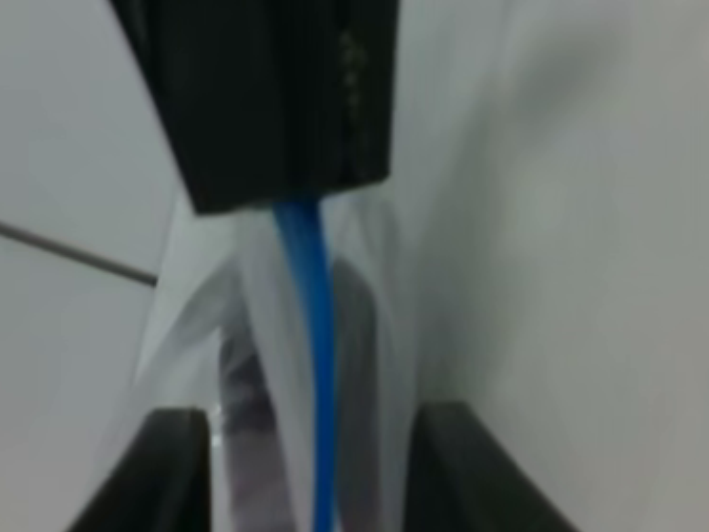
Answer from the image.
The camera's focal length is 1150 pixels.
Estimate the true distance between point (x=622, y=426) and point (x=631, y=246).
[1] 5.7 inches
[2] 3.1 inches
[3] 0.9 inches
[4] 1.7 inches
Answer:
[4]
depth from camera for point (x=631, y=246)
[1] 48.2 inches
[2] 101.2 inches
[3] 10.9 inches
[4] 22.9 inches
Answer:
[3]
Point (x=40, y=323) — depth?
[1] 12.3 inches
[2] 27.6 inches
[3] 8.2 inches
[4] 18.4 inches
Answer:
[4]
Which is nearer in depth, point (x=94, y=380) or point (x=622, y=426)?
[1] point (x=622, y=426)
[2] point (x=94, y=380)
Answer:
[1]
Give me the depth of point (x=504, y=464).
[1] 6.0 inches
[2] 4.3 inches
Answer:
[2]
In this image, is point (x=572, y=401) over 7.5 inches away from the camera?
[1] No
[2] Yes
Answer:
[2]
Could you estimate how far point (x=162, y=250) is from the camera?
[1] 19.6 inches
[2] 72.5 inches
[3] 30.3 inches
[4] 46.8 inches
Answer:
[1]
